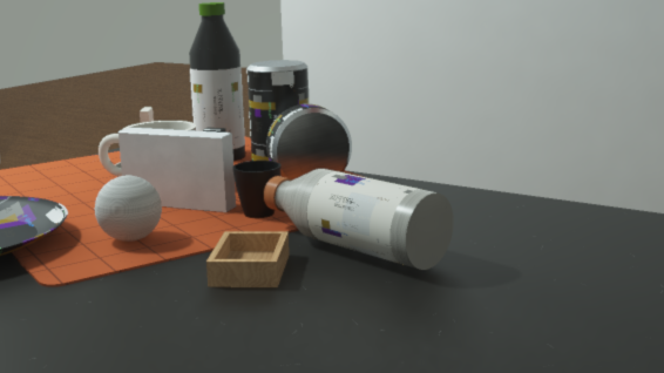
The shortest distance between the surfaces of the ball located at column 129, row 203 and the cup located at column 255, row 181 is 7.5 centimeters.
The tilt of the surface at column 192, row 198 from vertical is 0°.
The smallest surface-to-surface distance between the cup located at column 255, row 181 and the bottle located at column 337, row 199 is 1.5 centimeters.
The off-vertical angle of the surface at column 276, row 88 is 0°.
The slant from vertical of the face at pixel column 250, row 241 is 0°.
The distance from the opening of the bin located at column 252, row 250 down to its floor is 1.5 centimeters.
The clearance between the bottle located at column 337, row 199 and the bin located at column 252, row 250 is 1.6 centimeters.
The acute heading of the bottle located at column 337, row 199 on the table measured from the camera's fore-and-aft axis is 46°.
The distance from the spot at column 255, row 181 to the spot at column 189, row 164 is 7.8 centimeters.
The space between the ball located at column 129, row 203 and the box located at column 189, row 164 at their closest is 6.5 centimeters.
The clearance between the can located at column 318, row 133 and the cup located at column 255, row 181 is 4.6 centimeters.
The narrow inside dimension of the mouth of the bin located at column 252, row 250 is 4.3 centimeters.
